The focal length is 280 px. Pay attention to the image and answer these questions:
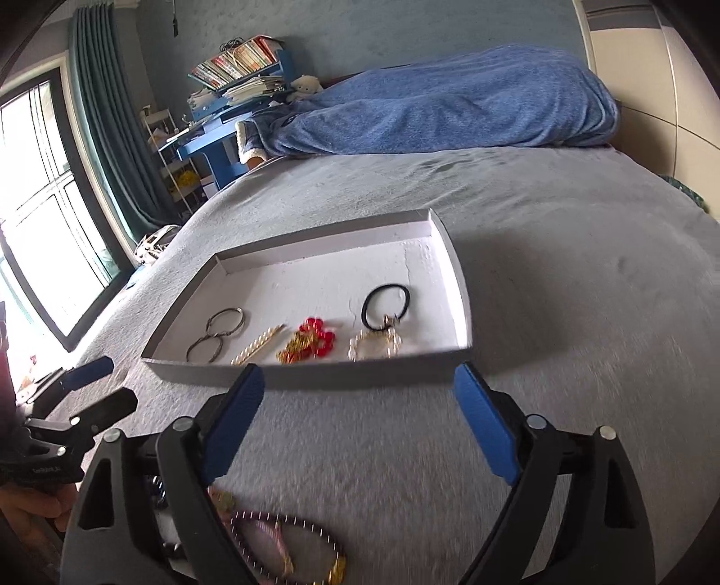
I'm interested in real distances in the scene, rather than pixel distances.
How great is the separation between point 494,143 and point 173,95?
227.9 centimetres

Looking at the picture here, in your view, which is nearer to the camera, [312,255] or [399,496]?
[399,496]

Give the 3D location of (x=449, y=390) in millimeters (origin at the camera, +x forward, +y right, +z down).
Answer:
(167, 61, 63)

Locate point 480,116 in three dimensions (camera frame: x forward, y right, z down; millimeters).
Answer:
(663, 384, -551)

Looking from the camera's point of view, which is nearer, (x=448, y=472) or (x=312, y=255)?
(x=448, y=472)

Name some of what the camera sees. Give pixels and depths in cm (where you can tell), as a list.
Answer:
- window [41,224]
- shallow grey tray [310,375]: 17.5 cm
- blue blanket [450,108]: 69.0 cm
- pearl ring [374,343]
- black hair tie [386,303]
- pearl hair clip [257,344]: 23.6 cm

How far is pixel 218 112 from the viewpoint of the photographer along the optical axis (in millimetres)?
1222

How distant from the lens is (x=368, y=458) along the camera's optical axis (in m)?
0.14

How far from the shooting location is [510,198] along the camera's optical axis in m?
0.36

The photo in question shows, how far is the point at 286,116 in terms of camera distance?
0.94 meters

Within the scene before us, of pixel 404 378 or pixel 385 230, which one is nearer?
pixel 404 378

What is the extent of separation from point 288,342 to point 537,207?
37.7cm

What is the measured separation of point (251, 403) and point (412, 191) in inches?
17.31

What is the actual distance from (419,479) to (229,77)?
6.464 feet

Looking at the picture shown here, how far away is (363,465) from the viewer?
14.1 cm

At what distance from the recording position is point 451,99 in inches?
27.23

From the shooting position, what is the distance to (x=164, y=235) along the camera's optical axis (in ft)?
4.52

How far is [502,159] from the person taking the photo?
52.8cm
